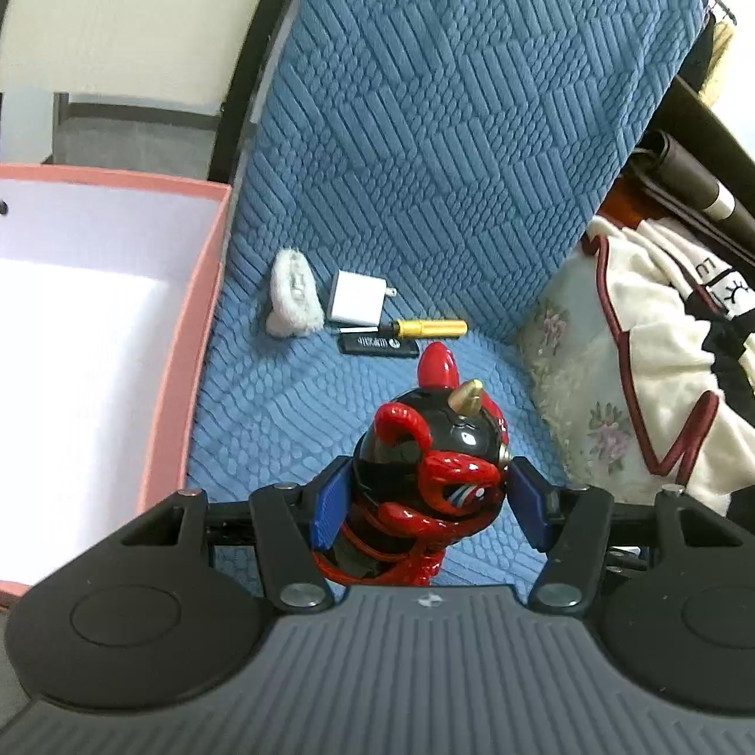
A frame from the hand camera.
In terms of depth, which comes first from the camera: the white plug-in charger or the figurine? Answer: the figurine
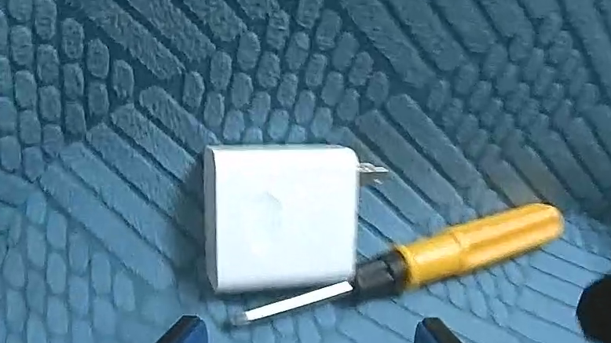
In terms of depth, which comes first from the camera: the yellow-handled screwdriver or the white plug-in charger? Answer: the white plug-in charger
